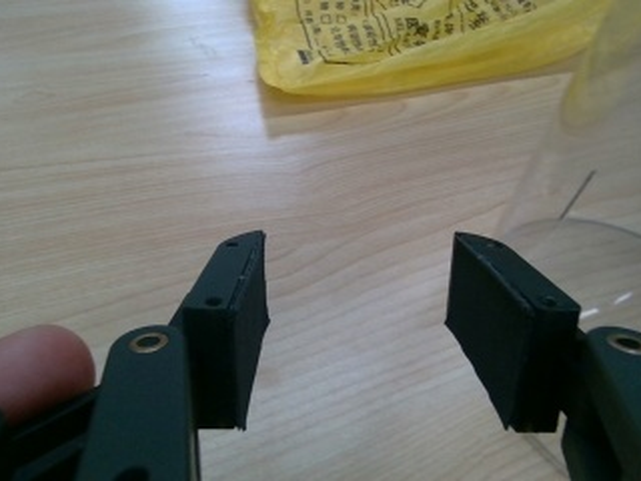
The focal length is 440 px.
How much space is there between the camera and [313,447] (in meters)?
0.149

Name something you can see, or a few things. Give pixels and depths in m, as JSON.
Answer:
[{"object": "bin wall", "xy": [635, 171], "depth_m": 0.260}, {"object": "bag", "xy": [417, 39], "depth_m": 0.301}]

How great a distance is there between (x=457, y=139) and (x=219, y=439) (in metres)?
0.210

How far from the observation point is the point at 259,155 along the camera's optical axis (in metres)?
0.237

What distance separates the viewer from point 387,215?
0.220 metres

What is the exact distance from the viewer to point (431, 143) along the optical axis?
0.258 metres

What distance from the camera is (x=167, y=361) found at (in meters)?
0.063

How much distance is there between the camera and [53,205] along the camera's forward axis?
20.2 cm

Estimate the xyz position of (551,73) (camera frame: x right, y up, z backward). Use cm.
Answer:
(17.5, 12.7, -32.7)

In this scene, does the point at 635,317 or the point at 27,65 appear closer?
the point at 635,317

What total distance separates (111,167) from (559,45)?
1.077 feet

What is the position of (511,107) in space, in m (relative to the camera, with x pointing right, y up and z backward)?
(0.129, 0.090, -0.291)

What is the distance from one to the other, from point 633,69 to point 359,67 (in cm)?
23.7

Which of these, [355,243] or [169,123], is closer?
[355,243]

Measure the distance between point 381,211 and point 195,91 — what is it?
143mm

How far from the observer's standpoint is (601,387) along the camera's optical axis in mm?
61

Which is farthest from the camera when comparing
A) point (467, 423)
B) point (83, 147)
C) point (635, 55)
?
point (635, 55)

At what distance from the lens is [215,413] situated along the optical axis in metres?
0.076
